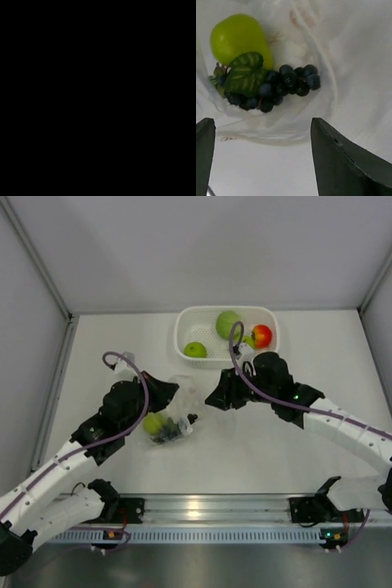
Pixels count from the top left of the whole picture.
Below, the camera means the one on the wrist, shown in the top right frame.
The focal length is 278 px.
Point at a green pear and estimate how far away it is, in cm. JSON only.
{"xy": [238, 37], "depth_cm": 35.1}
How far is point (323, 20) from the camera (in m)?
0.359
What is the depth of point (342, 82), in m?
0.337
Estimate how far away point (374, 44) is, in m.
0.322
